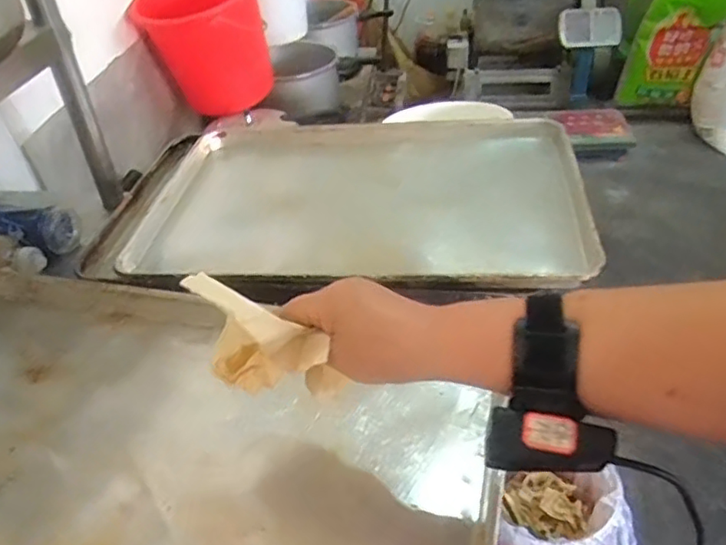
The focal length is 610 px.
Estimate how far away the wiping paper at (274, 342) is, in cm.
40.4
